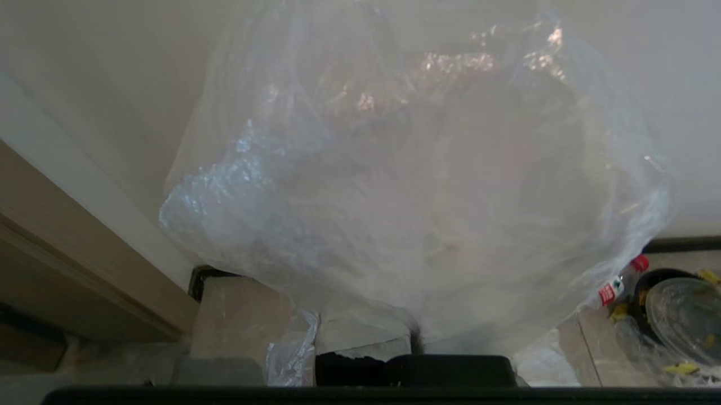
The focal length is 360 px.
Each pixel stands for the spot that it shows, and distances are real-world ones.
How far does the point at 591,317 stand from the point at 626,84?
466mm

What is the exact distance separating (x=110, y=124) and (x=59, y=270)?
0.694 ft

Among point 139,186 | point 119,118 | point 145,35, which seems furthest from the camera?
point 139,186

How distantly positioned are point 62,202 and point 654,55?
0.765 m

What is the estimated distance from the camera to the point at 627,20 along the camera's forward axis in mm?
385

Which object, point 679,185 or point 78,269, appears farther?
point 679,185

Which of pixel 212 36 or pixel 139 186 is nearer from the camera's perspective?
pixel 212 36

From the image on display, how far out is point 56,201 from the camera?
0.477 metres

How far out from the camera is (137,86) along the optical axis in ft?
1.468

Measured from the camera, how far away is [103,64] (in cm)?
42.3

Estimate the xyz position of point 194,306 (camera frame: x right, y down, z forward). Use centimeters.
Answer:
(-36.1, 22.0, 78.1)

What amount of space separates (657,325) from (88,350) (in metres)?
1.103

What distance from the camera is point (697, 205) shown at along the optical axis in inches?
26.39

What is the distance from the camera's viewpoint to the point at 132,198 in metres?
0.627

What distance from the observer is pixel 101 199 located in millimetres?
564

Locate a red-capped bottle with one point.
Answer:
(617,284)

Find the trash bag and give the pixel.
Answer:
(417, 185)

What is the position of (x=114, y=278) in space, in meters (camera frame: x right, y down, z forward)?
(-0.389, 0.116, 0.566)

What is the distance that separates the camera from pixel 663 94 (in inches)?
18.19
